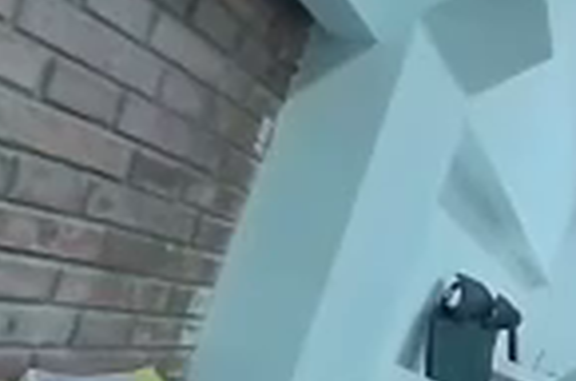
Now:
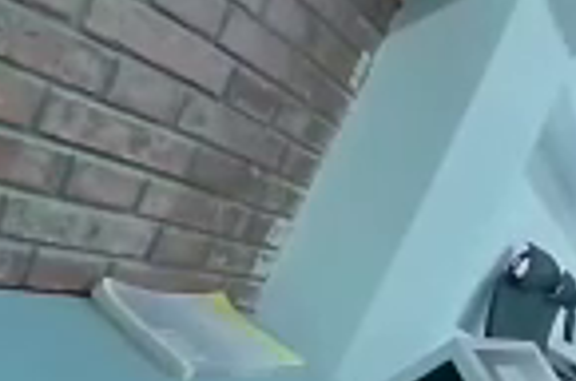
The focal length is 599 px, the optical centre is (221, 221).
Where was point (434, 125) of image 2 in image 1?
[339, 182]
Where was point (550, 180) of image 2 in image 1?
[470, 210]
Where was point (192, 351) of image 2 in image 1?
out of view
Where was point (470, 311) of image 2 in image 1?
[408, 348]
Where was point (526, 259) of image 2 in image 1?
[457, 290]
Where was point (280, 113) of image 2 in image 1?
[187, 187]
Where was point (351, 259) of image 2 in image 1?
[273, 321]
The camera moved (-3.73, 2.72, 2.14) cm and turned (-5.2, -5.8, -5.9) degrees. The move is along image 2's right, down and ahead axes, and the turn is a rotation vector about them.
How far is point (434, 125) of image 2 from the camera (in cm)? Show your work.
Same point in image 1: (339, 182)
Lens distortion: too large to triangulate
Depth by eye ≈ 92.2 cm
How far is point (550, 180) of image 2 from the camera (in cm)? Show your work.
Same point in image 1: (470, 210)
Lens distortion: too large to triangulate
Depth by eye ≈ 234.1 cm
